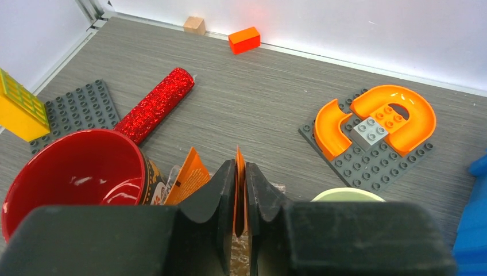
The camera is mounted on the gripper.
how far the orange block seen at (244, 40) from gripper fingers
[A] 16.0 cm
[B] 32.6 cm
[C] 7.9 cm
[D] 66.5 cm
B
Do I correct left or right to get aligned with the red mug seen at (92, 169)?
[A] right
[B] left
B
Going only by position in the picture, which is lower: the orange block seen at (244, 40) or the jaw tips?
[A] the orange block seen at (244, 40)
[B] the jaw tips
B
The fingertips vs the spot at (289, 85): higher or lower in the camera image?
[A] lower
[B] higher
A
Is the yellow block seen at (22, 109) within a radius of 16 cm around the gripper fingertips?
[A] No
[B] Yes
A
